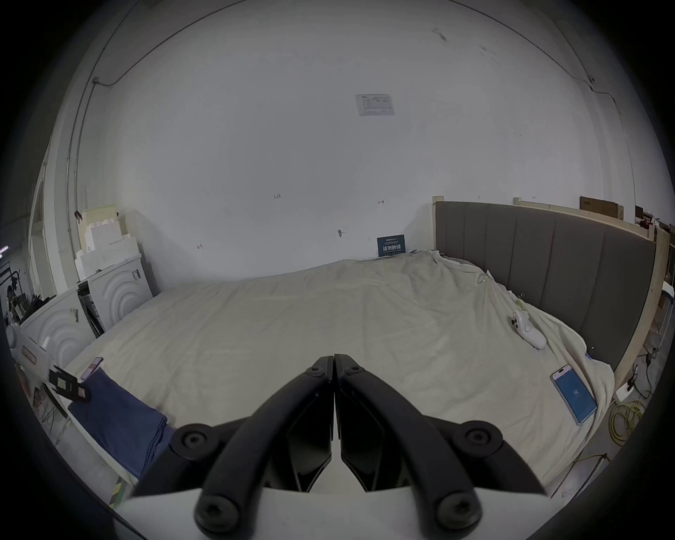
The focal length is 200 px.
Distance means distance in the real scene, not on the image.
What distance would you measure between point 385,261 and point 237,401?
3.037 feet

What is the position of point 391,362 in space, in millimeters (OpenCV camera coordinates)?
(121, 205, 406)

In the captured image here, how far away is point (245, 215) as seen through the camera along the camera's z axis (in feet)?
3.664

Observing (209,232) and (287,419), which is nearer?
(287,419)

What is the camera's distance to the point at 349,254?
1211 mm

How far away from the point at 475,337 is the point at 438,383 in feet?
0.545

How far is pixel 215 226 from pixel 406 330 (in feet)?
4.098

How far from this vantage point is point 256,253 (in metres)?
1.192

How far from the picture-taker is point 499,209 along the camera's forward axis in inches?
20.57

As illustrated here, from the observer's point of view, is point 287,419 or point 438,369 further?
point 438,369

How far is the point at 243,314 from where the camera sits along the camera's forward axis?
27.73 inches

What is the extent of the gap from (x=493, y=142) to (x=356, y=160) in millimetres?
1065

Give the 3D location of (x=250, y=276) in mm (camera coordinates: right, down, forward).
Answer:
(-578, 38, 1240)

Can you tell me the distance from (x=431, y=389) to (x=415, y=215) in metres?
1.048

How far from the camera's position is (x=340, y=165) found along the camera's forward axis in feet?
3.435

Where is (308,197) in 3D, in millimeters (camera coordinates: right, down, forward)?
(-167, -425, 1100)

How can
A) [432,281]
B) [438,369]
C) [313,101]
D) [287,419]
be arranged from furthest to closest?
[313,101], [432,281], [438,369], [287,419]

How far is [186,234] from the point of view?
44.61 inches

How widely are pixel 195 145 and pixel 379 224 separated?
1.345 meters

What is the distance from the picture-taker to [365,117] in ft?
3.110

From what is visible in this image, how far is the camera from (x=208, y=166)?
39.42 inches

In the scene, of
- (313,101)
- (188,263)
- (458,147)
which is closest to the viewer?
(313,101)
